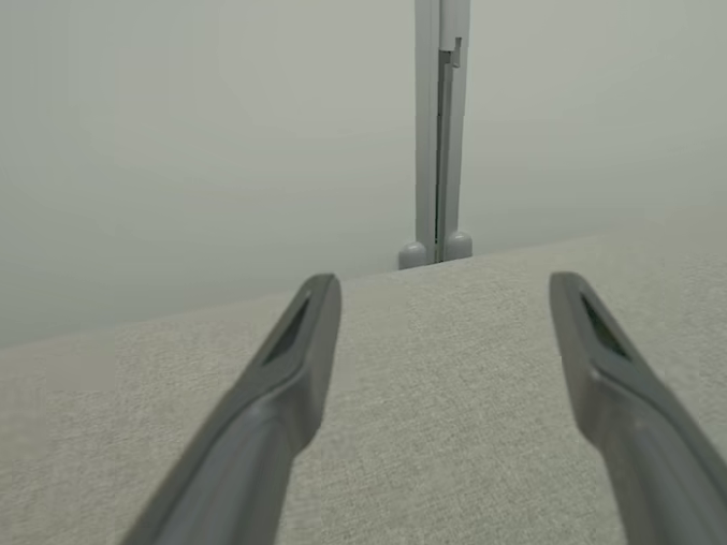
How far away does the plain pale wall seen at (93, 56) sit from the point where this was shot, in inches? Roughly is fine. Close to 21 inches.
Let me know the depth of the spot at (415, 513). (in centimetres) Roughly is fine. I'd estimate 22 centimetres.
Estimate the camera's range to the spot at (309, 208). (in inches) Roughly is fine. Roughly 26 inches.
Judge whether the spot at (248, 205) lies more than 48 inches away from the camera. No.
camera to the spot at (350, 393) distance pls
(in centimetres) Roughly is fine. Estimated at 28 centimetres.
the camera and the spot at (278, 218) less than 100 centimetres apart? Yes.
